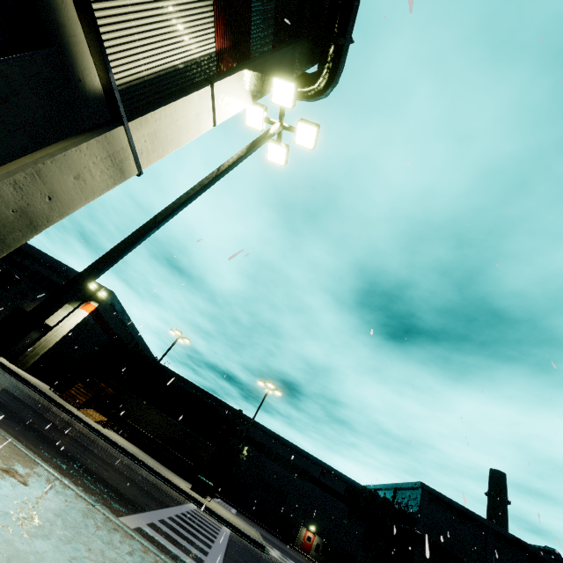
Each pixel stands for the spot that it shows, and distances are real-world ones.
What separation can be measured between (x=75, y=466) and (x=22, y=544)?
7.23m

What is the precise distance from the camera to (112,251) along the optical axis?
4922mm

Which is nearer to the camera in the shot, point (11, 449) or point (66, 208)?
point (66, 208)

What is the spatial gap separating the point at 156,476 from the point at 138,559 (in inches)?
657

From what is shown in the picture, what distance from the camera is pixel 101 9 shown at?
3984mm

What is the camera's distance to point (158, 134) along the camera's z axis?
5555 millimetres

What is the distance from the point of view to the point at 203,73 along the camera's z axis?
619cm

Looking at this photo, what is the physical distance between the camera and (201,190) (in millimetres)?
6297

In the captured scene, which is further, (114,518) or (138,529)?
(138,529)

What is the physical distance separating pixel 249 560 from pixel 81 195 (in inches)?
612

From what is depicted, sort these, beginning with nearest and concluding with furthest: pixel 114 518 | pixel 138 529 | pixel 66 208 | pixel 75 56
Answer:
1. pixel 75 56
2. pixel 66 208
3. pixel 114 518
4. pixel 138 529

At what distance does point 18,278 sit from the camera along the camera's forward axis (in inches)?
1291

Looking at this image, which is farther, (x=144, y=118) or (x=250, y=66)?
(x=250, y=66)

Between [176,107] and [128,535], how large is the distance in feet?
27.6

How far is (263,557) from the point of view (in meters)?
15.4

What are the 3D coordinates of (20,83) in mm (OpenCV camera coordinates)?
(-3294, -2505, 3555)

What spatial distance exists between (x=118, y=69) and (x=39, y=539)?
672 centimetres

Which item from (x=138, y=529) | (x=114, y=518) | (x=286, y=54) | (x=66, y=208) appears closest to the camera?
(x=66, y=208)

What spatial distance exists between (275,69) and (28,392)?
23005 mm

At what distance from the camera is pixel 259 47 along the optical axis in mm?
7539

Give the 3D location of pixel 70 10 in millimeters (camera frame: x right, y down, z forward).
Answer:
(-2758, -3553, 3686)

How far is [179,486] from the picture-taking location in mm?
18391

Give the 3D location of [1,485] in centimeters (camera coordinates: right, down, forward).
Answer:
(-413, 300, 415)
